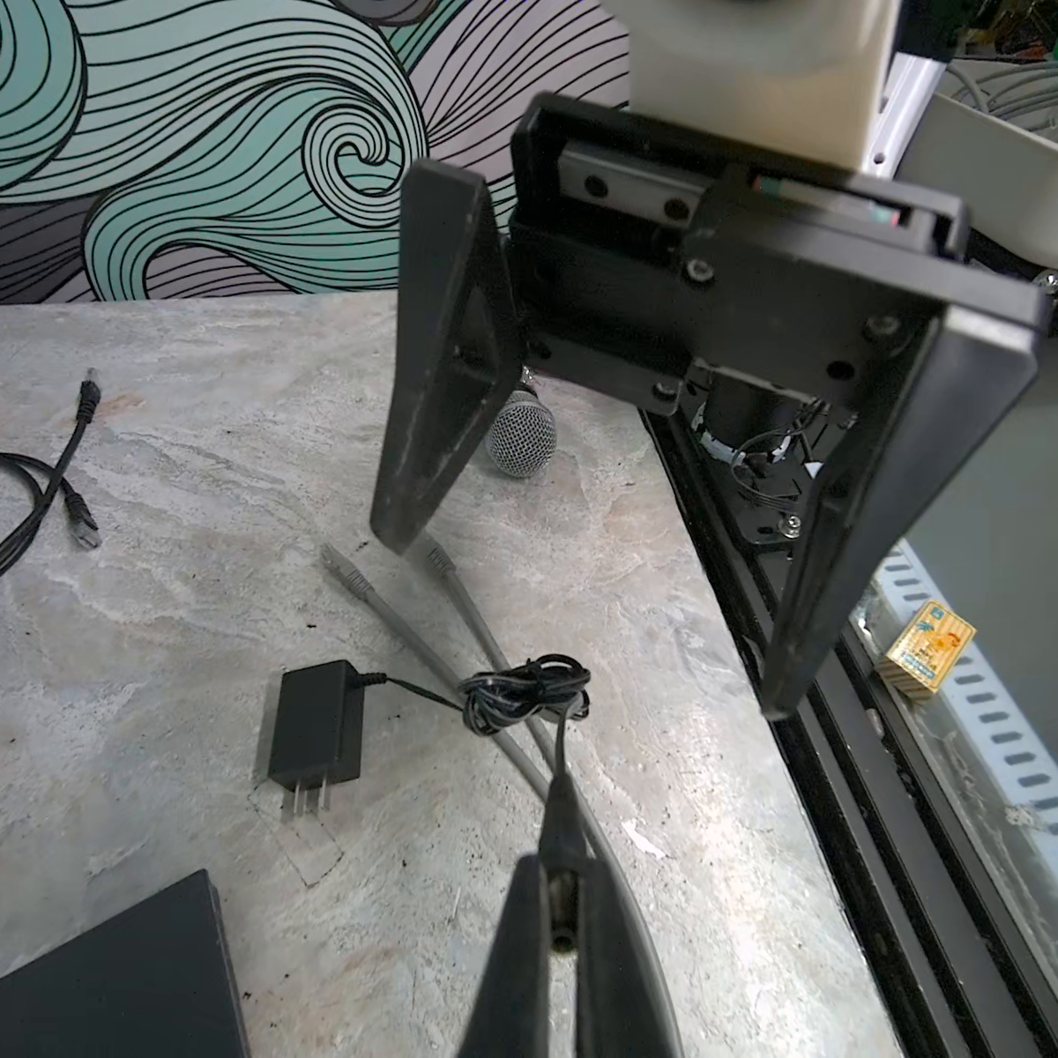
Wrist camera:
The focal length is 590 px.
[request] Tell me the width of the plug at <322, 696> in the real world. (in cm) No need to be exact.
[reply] About 4 centimeters, judging by the image.
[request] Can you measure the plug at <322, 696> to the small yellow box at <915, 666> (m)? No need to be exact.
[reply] Roughly 0.31 meters in a straight line.
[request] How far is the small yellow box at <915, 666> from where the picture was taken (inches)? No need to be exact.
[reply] I'd estimate 13 inches.
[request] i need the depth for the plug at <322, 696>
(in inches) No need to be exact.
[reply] The camera is 11 inches from the plug at <322, 696>.
